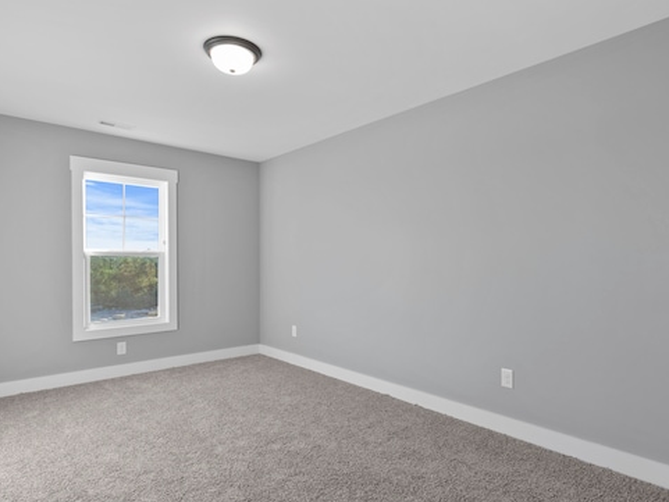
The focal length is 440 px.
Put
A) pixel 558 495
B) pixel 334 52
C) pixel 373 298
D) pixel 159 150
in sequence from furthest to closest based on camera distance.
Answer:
pixel 159 150, pixel 373 298, pixel 334 52, pixel 558 495

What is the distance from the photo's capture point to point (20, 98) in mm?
3498

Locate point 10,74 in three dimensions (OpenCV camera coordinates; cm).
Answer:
(-219, -120, 308)

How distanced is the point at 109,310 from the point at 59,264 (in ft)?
2.19

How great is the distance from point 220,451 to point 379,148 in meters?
2.74

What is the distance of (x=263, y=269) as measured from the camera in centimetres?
551

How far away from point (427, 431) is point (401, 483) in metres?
0.75

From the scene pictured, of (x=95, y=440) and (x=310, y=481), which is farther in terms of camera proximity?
(x=95, y=440)

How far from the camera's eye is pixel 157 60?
2.83m

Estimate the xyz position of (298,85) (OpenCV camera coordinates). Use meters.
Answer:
(-0.26, -1.20, 3.22)

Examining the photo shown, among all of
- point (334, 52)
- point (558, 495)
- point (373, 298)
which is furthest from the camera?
point (373, 298)

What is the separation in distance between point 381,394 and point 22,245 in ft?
11.3

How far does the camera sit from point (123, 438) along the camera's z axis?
9.65 feet

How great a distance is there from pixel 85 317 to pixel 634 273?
14.9ft

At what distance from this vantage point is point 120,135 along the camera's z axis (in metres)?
4.50

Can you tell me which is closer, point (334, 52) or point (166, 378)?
point (334, 52)

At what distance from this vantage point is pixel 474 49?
2650 millimetres

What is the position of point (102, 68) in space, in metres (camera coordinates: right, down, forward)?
(-1.52, -1.19, 2.96)

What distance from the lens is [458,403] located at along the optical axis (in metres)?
3.26

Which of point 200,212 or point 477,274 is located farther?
point 200,212

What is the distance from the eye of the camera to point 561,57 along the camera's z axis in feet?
8.85

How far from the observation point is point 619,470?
2.37 metres

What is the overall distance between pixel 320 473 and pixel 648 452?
178 cm
